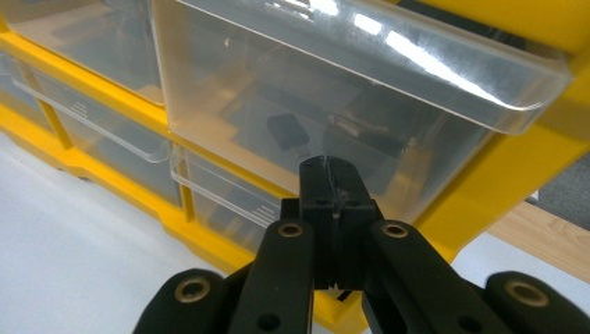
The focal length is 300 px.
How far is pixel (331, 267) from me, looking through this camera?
81 mm.
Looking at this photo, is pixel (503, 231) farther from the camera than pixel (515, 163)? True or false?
True.
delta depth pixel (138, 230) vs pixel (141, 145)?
66 mm.
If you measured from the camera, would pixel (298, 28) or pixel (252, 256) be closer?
Pixel (298, 28).
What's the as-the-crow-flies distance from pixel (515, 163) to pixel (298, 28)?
66 mm.
